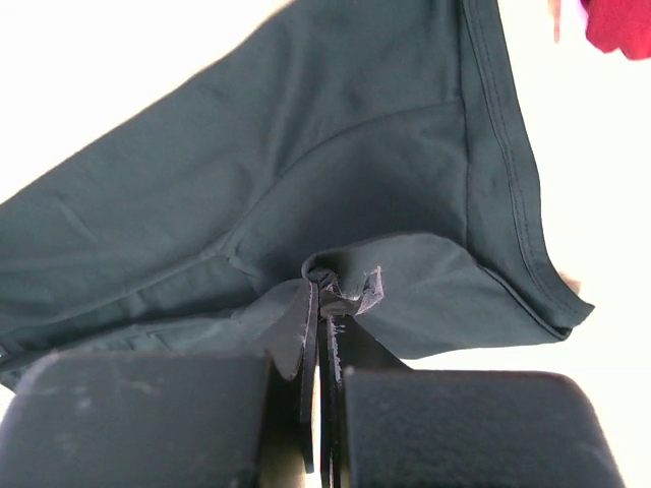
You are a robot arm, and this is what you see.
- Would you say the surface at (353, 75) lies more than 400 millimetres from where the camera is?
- no
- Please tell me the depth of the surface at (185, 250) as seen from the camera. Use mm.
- 303 millimetres
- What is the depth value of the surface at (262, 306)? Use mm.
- 297 millimetres
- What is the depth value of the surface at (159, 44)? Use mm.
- 231 millimetres
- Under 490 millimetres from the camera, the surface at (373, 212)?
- yes
